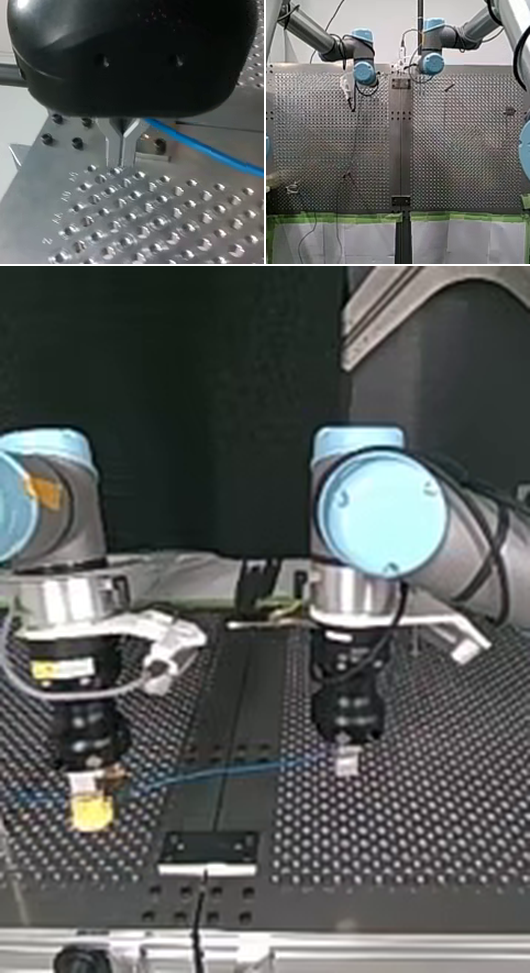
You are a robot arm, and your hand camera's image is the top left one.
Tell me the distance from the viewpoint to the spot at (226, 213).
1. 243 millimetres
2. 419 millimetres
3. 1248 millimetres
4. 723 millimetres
1.
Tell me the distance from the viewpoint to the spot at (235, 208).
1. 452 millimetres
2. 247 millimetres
2.
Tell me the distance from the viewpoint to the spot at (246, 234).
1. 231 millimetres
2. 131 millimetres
1.
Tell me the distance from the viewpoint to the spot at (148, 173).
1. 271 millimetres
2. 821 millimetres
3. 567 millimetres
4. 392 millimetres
1.
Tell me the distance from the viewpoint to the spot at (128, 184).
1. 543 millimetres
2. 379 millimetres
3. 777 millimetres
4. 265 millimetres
4.
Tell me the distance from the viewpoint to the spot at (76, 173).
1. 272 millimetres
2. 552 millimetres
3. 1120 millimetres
1.
